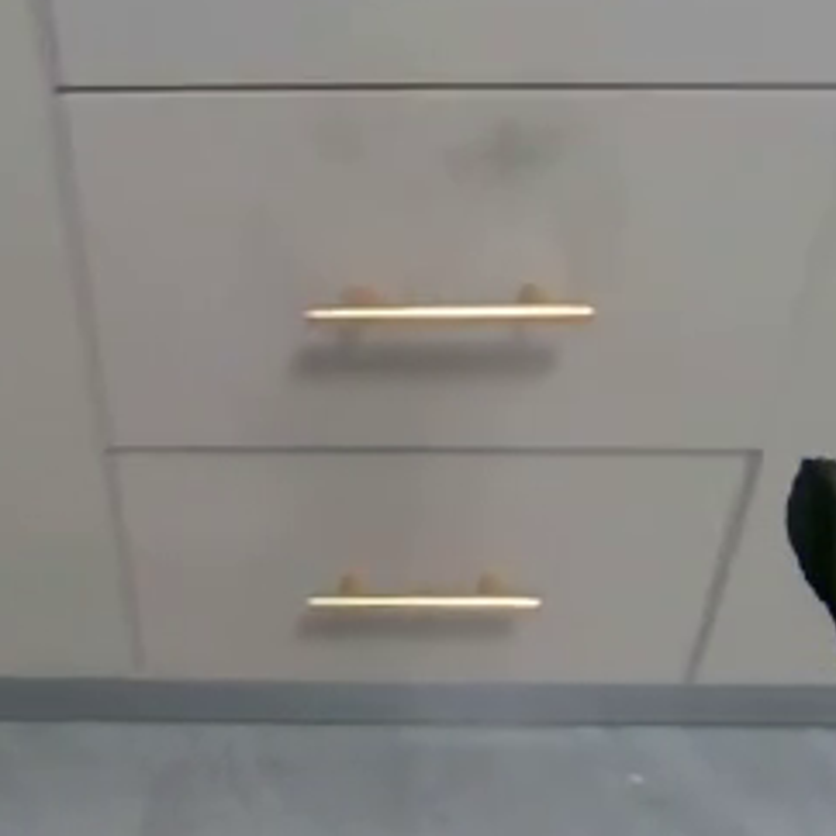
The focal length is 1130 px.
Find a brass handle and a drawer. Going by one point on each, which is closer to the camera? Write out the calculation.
Brass handle: at (357, 309), depth ≈ 65.3 cm
Drawer: at (595, 530), depth ≈ 77.2 cm
Comparison: 65.3 < 77.2
Closer to the camera: brass handle
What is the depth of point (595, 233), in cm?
62.2
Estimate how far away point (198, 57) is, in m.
0.556
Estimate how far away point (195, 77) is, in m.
0.563
